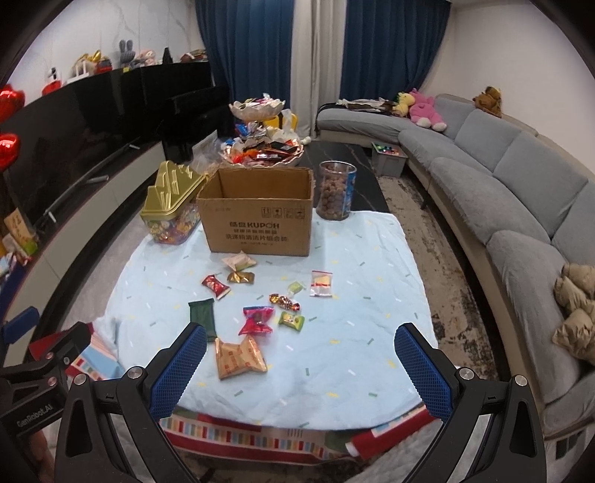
how far away is the open cardboard box from the camera in this shot
I need it in millimeters. 429
Work out how far the pink packet near [257, 320] is from the camera's viewpoint. I need it in millimeters. 364
Give me the range from the camera to the spot at pixel [119, 291]. I need it in millimeters. 419
Is the orange packet near [240, 357] less than 100 millimetres away from where the picture was taken? (Y/N) N
Locate a green bar and estimate the distance from the camera (millimeters). [203, 316], 392 millimetres
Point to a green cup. Green cup not visible
Work out how far the spot at pixel [213, 105] is from the camera's viewpoint. I need it in millimeters. 1930
